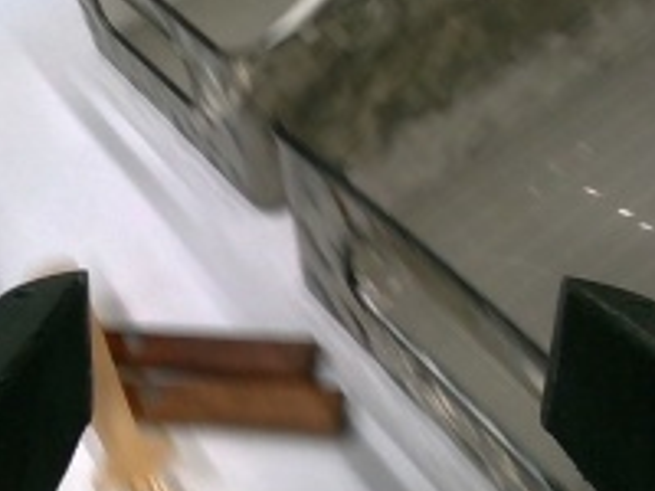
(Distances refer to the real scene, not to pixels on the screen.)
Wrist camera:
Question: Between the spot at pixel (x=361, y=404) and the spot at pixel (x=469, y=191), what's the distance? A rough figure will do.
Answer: 10 cm

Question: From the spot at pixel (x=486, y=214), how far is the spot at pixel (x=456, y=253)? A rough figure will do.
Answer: 2 cm

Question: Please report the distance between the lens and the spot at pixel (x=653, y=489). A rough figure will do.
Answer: 8 cm

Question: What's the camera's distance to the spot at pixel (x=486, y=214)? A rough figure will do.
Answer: 27 cm

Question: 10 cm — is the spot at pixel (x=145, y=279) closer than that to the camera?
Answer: no

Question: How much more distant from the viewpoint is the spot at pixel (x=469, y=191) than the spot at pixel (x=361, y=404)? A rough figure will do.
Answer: 5 cm

